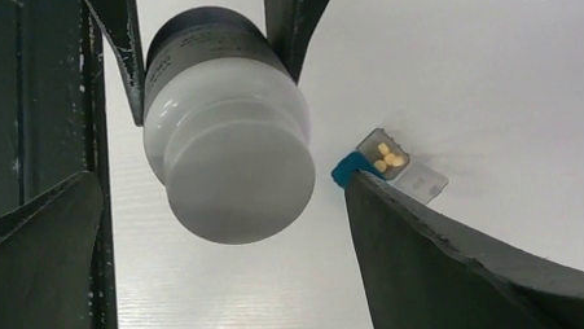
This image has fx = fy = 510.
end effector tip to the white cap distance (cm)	2
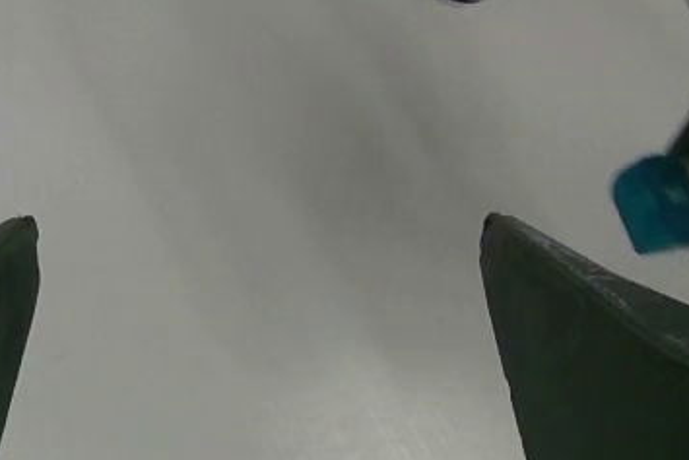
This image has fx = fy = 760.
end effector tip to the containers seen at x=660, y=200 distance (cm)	23
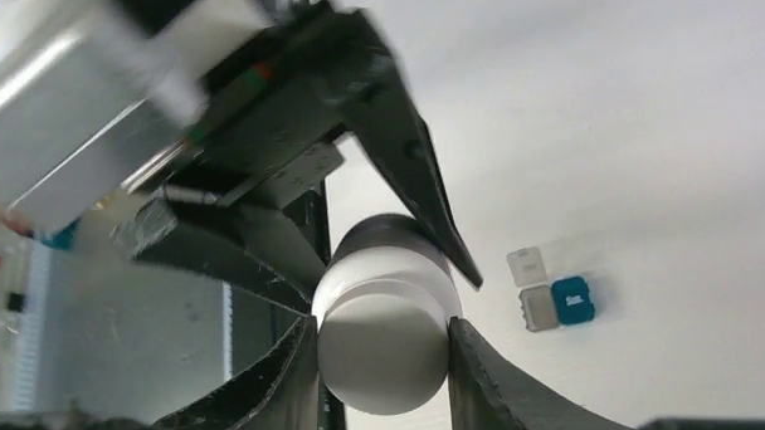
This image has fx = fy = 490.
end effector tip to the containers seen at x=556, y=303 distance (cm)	31
